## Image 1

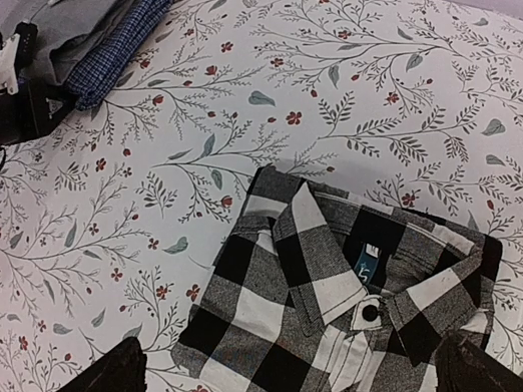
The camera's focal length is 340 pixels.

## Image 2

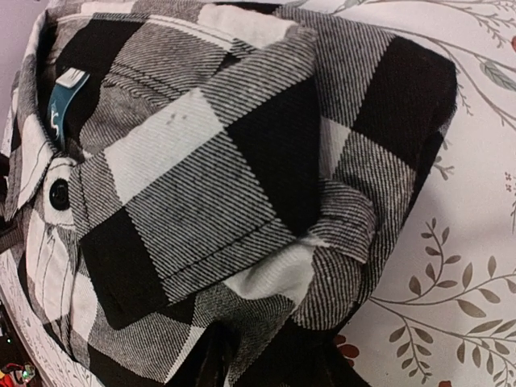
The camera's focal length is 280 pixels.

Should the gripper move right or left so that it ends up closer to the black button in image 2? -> left
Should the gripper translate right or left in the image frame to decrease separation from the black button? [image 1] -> right
